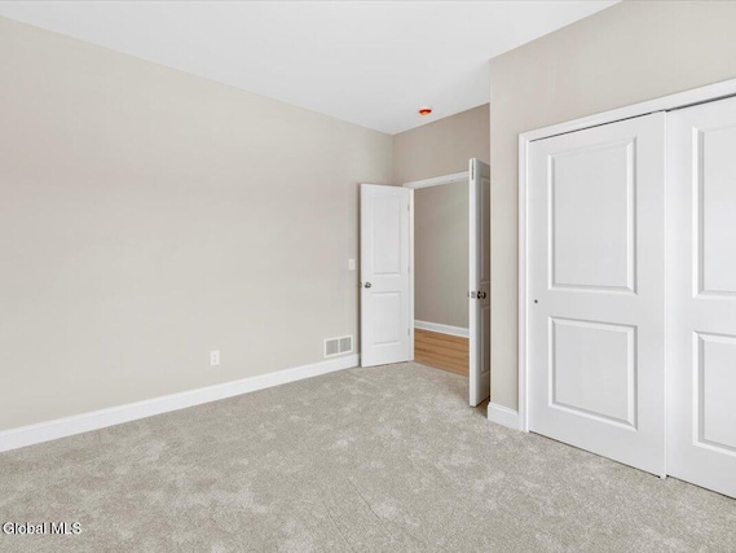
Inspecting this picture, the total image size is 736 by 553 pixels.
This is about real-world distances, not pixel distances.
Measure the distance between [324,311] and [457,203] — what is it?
3414 mm

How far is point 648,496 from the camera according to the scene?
1.99 m

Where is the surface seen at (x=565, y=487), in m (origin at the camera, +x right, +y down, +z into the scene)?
(1.04, 1.11, 2.06)

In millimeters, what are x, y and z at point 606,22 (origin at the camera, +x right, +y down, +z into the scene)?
(1431, -1526, 2356)

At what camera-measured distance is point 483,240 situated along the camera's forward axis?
131 inches

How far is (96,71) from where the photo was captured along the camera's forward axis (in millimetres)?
2733

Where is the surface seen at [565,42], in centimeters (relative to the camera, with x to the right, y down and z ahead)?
(128, -151, 253)

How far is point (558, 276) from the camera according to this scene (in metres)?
2.58

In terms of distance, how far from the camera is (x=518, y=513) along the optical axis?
6.06ft

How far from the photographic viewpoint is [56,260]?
8.51 ft

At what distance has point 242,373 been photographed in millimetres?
3521

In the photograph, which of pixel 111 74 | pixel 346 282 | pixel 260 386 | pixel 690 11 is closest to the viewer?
pixel 690 11

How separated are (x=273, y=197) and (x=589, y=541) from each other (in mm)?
3338

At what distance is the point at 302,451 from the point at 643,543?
5.79 ft

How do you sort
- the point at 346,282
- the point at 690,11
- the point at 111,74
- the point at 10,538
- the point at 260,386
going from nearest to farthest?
the point at 10,538
the point at 690,11
the point at 111,74
the point at 260,386
the point at 346,282

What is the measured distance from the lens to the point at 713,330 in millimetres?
2024

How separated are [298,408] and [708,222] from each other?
291cm

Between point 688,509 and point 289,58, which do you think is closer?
point 688,509

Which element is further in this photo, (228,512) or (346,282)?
(346,282)

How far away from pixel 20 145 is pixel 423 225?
546 cm

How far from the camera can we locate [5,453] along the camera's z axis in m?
2.39

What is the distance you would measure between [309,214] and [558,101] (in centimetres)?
238

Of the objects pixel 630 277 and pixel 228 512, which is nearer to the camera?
pixel 228 512
